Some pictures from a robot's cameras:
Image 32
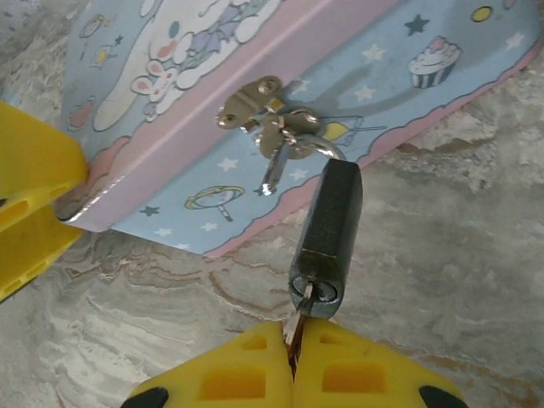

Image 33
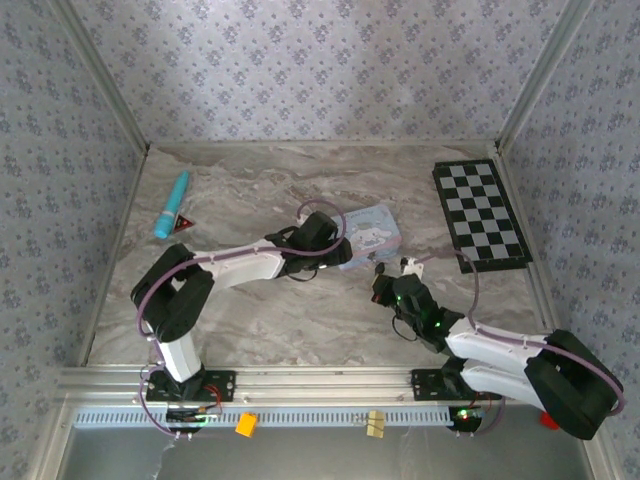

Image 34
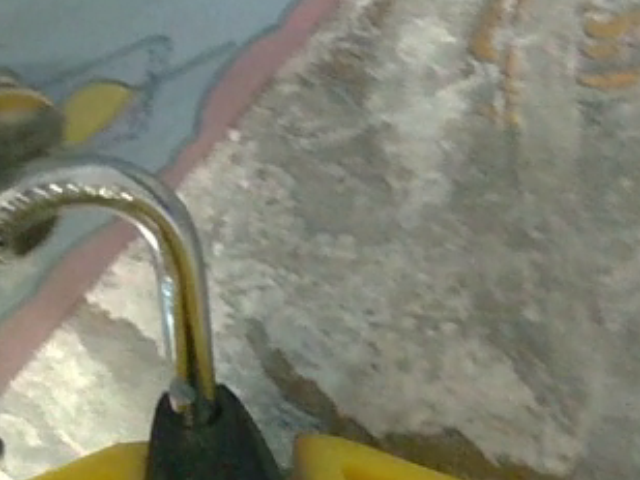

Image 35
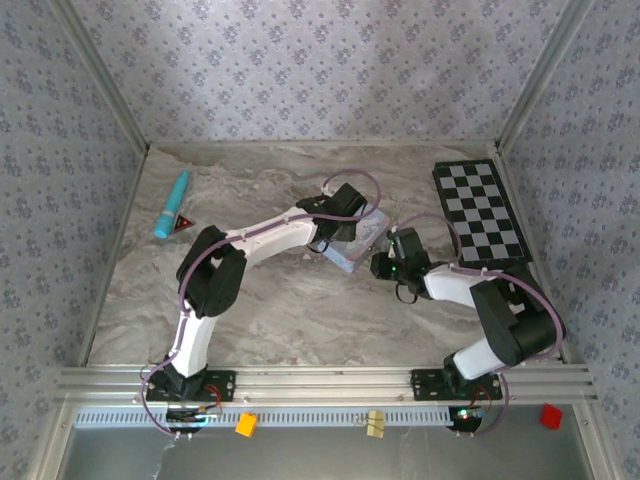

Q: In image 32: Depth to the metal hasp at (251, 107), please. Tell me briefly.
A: The depth is 0.117 m.
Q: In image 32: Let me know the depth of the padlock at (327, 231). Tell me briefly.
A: Approximately 0.087 m.
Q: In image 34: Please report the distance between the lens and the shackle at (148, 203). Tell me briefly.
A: About 0.075 m from the camera.
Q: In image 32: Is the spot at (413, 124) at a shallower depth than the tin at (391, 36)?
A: no
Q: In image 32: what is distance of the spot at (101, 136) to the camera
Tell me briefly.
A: Approximately 0.146 m.
